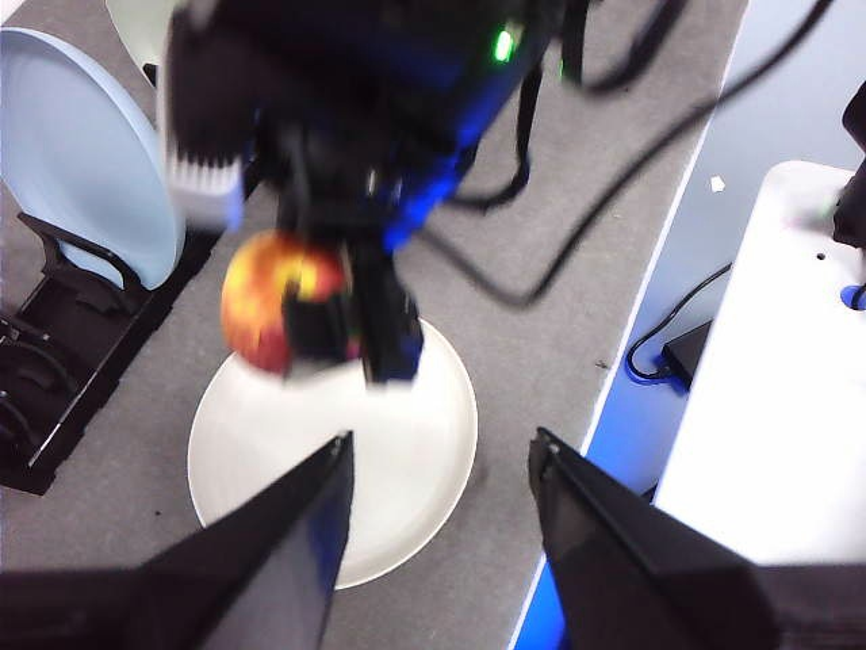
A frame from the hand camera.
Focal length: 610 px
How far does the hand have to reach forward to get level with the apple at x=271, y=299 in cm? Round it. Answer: 11 centimeters from the fingertips.
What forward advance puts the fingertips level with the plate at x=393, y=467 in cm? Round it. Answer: The plate at x=393, y=467 is 25 centimeters ahead.
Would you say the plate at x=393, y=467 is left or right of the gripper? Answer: That's left.
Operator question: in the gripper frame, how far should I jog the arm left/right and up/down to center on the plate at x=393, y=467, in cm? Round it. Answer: Move the gripper 3 centimeters left and 16 centimeters down.
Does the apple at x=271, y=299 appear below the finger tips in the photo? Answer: No.
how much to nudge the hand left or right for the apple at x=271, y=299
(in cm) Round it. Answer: That's 7 centimeters left.
